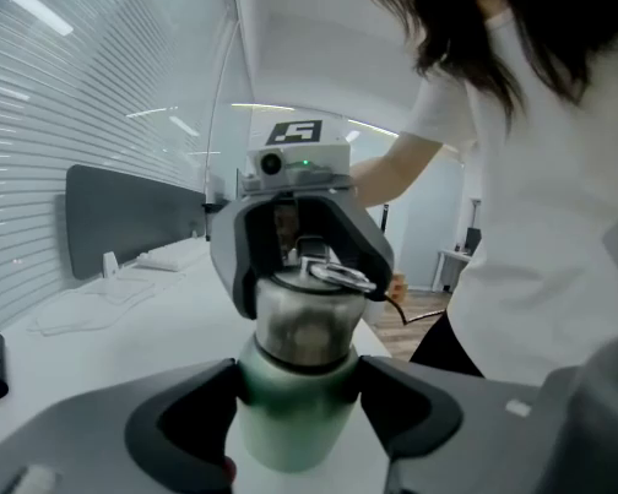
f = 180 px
**Question:** From the camera, how far is the spot at pixel (439, 378)? (Unit: cm)
**Answer:** Roughly 6.1 centimeters.

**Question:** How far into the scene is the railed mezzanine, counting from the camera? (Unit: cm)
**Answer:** Not in the image.

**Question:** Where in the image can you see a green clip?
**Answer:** Green clip not found.

